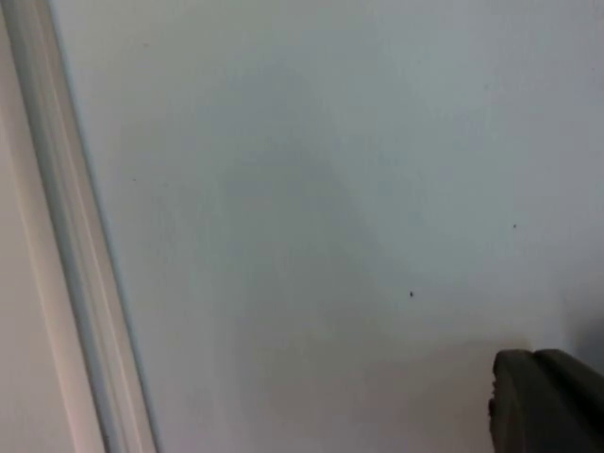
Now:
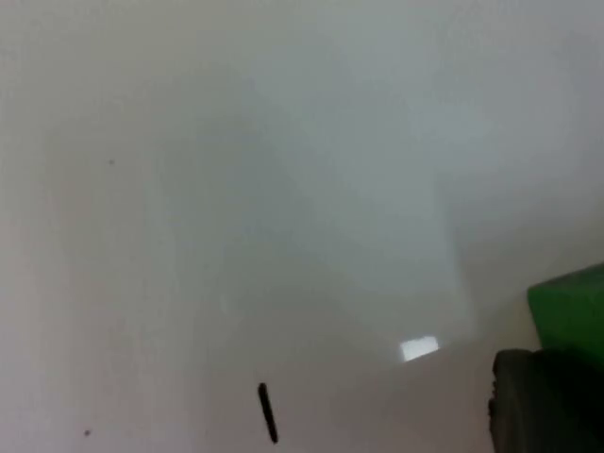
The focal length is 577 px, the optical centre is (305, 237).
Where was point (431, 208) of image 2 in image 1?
out of view
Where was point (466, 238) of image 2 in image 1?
out of view
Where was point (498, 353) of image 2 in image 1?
on the gripper
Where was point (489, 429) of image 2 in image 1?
on the gripper
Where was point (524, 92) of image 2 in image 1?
out of view
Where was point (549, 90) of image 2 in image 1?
out of view
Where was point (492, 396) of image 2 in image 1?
on the gripper
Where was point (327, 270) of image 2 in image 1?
out of view
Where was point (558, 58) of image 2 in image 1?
out of view
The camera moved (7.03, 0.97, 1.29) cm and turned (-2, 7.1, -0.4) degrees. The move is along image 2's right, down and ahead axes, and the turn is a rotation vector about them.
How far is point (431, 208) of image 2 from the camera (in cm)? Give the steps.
Match in image 1: out of view, so can't triangulate
Depth ≈ 13.3 cm
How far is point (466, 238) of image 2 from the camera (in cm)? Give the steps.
Match in image 1: out of view, so can't triangulate
Depth ≈ 13.2 cm
